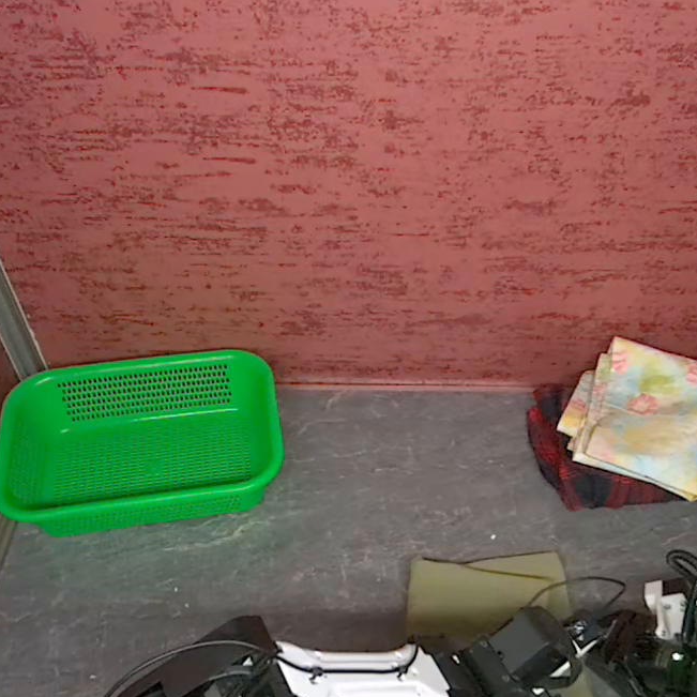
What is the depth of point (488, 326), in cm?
117.8
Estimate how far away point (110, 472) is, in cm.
111.9
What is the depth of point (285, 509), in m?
1.093
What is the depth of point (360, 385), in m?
1.267
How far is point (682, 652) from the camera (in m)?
0.821
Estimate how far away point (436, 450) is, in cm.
116.2
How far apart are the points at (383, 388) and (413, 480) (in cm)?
20.8
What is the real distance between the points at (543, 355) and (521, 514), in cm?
27.8
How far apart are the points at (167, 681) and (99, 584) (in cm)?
54.7
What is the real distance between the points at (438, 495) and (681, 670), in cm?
41.7
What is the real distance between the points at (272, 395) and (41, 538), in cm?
37.1
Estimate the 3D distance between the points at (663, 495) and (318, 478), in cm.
48.5
